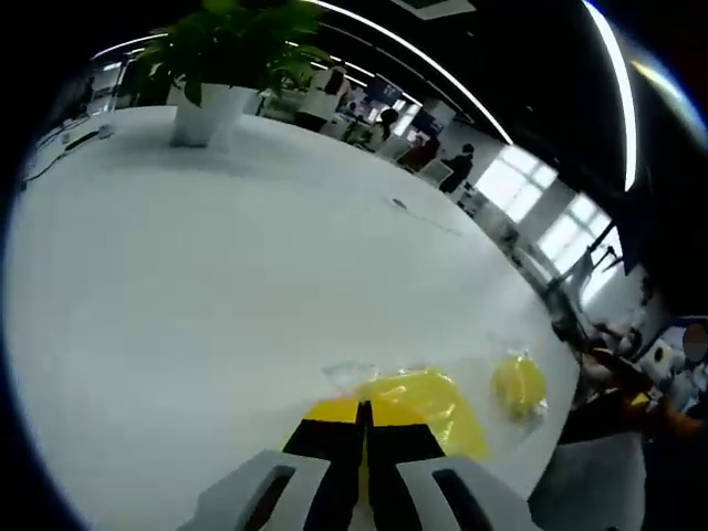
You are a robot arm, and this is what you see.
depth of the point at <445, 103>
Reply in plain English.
About 4.156 m from the camera.

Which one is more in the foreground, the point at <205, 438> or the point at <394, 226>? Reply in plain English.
The point at <205, 438>.

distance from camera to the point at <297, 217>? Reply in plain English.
Estimated at 0.271 m.

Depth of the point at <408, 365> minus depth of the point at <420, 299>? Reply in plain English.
Around -0.087 m, I think.

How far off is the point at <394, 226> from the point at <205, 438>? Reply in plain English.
They're about 0.403 m apart.

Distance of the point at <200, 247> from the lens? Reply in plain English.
Roughly 0.165 m.

